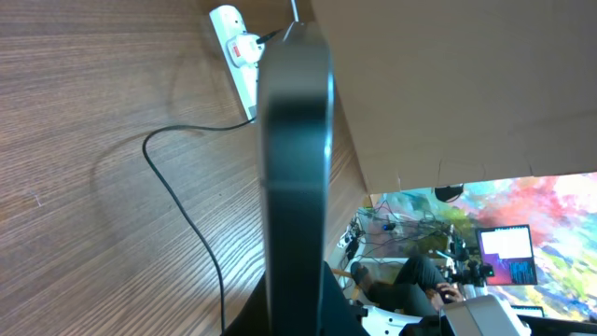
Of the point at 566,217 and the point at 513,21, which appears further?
the point at 566,217

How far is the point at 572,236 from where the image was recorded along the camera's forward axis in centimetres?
201.4

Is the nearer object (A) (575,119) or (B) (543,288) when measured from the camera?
(A) (575,119)

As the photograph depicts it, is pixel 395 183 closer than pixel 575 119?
No

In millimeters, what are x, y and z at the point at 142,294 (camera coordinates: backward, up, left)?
(-366, -153, 191)

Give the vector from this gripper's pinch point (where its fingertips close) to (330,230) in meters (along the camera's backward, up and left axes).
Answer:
(-0.670, -0.120, -0.081)

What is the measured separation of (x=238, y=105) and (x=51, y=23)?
0.905ft

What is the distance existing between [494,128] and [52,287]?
0.89 m

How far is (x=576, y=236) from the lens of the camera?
2006 mm

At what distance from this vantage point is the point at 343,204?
2.759 ft

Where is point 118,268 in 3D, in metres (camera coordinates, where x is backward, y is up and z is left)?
(-0.347, -0.115, 0.210)

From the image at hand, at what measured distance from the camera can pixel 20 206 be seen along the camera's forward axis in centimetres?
28.5

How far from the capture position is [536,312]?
2283 mm

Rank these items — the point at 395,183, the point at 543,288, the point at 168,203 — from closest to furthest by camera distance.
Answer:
the point at 168,203, the point at 395,183, the point at 543,288

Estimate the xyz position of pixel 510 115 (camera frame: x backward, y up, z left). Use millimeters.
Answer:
(-723, 130, -511)

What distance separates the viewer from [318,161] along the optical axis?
0.05 meters

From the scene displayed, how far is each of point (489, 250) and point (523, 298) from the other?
1.885ft

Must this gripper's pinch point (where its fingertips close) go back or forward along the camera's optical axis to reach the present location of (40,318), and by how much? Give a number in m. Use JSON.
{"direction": "forward", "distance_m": 0.191}

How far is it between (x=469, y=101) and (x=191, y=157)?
676mm

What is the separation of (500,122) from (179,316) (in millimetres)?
802

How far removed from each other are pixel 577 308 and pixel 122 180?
307.8 centimetres

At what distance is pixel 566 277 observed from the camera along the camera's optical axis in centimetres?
215.0

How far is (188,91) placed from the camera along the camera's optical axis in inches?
18.16

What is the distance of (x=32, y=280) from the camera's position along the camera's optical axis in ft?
0.93

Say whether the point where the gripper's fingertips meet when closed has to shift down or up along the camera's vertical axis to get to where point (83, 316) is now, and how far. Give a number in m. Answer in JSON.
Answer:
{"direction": "down", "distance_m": 0.121}

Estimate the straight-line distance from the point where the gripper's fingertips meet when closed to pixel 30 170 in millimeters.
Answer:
331

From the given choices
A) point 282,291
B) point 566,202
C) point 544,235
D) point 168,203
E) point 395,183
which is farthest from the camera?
point 544,235
